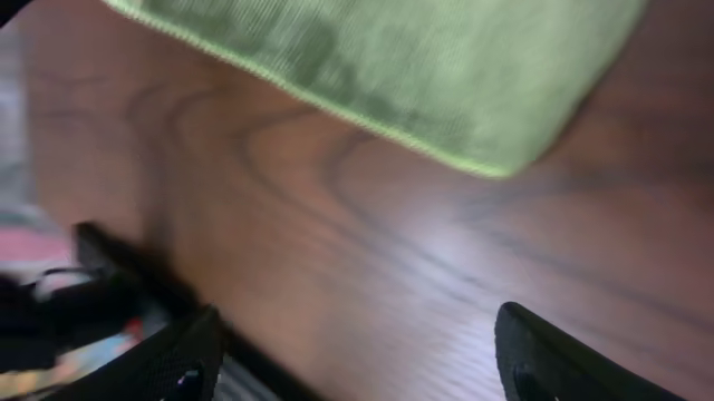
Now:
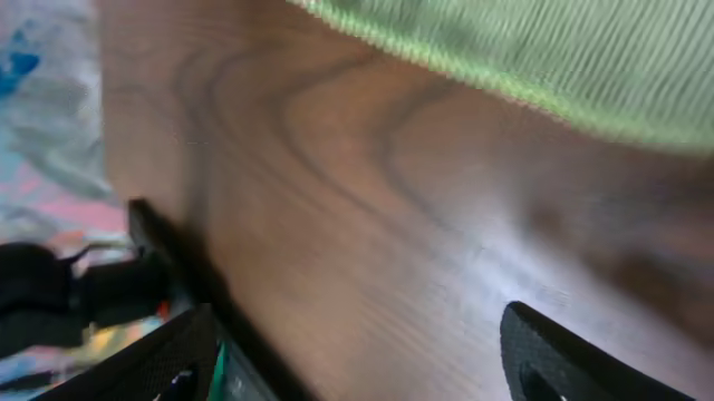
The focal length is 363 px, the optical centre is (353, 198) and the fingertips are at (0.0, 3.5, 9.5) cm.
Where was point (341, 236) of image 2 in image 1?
[307, 243]
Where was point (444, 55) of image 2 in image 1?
[366, 117]
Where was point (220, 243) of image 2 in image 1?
[187, 259]
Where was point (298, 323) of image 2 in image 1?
[271, 317]
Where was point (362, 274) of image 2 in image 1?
[328, 272]
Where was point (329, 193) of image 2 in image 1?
[292, 208]
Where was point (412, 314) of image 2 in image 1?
[367, 296]
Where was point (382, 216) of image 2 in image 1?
[337, 225]
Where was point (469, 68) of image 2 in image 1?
[382, 127]
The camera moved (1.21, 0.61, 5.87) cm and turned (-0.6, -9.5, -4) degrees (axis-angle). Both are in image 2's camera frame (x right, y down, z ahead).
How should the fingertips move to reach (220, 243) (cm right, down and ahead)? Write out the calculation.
In image 1: (187, 259)
Lens distortion: small
With the camera's turn undone = (187, 259) rotated by (0.6, 9.5, 4) degrees = (252, 243)
Shift in x = 252 − 220 = 32 px
Pixels from centre = 252 − 353 = -101 px
Depth = (focal length × move right − pixels from centre × move ahead) / shift = (363 × 1.21 − (-101) × 5.87) / 32 = (439.23 − (-592.87)) / 32 = 1032.1 / 32 = 32.3 cm
Right of the camera = (x − centre x) × depth / focal length = (220 − 353) × 32.3 / 363 = -11.8 cm
Down from the camera = (y − centre y) × depth / focal length = (243 − 198) × 32.3 / 363 = 4.0 cm
From the fingertips = (right, down, depth) − fingertips = (-11.8, 4.0, 32.3) − (0.0, 3.5, 9.5) = (-11.8, 0.5, 22.8) cm
Is that point where the fingertips would close? no
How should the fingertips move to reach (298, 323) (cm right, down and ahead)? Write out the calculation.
In image 1: (271, 317)
Lens distortion: small
With the camera's turn undone = (271, 317) rotated by (0.6, 9.5, 4) degrees = (325, 306)
Shift in x = 325 − 298 = 27 px
Pixels from centre = 325 − 353 = -28 px
Depth = (focal length × move right − pixels from centre × move ahead) / shift = (363 × 1.21 − (-28) × 5.87) / 27 = (439.23 − (-164.36)) / 27 = 603.59 / 27 = 22.4 cm
Right of the camera = (x − centre x) × depth / focal length = (298 − 353) × 22.4 / 363 = -3.4 cm
Down from the camera = (y − centre y) × depth / focal length = (323 − 198) × 22.4 / 363 = 7.7 cm
From the fingertips = (right, down, depth) − fingertips = (-3.4, 7.7, 22.4) − (0.0, 3.5, 9.5) = (-3.4, 4.2, 12.9) cm
Is that point where the fingertips would close? no
